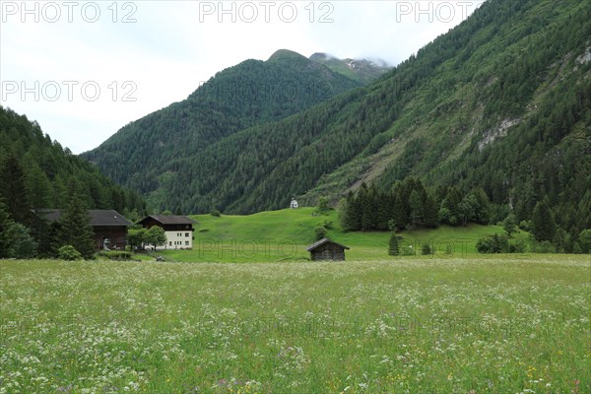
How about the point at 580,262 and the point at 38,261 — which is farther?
the point at 580,262

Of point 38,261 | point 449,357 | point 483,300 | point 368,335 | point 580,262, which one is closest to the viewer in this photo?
point 449,357

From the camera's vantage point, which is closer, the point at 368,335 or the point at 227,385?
the point at 227,385

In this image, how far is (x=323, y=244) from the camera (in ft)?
261

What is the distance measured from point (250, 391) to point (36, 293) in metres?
19.5

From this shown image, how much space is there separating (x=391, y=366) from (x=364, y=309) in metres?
8.22

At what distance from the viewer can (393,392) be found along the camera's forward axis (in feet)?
27.7

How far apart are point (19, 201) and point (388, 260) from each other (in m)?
57.1

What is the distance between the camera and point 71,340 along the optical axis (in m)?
12.6

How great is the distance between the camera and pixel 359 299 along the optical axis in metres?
21.2

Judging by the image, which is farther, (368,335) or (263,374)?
(368,335)

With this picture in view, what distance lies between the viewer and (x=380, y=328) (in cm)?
1421

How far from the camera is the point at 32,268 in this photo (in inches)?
1433

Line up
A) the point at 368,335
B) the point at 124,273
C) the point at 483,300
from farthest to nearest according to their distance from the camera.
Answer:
the point at 124,273, the point at 483,300, the point at 368,335

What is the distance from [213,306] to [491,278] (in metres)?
23.8

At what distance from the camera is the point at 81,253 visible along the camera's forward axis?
61875 millimetres

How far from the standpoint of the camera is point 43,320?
628 inches

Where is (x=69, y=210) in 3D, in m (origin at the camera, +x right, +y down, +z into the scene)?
(-34.31, 2.02, 63.12)

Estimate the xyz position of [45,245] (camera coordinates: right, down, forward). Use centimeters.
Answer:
(-3899, 761, 6494)

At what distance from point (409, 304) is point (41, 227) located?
212 ft

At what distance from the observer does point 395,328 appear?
46.6 ft

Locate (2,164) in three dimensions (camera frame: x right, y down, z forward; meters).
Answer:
(-45.45, -4.96, 64.50)

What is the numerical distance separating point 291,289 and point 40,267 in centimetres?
2543
